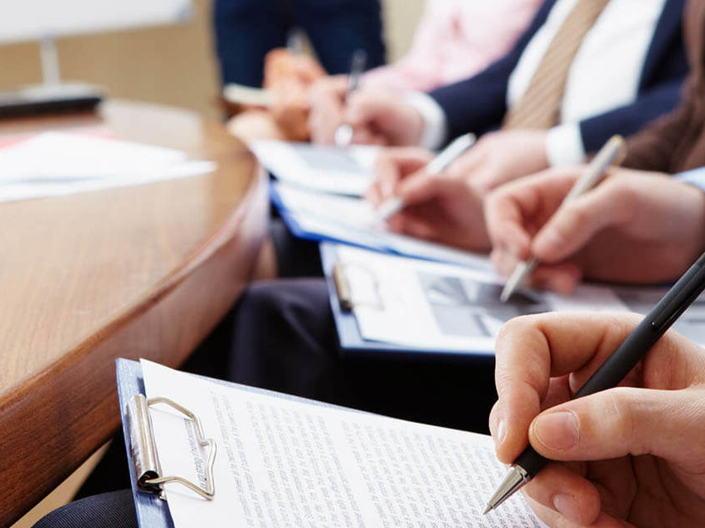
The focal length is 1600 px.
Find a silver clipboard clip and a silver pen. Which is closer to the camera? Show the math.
Silver clipboard clip: pixel (151, 454), depth ≈ 76.2 cm
Silver pen: pixel (579, 190), depth ≈ 112.0 cm
Depths: 76.2 < 112.0
Closer: silver clipboard clip
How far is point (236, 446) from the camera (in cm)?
81.4
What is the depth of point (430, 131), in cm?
171.5
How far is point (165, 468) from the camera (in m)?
0.764
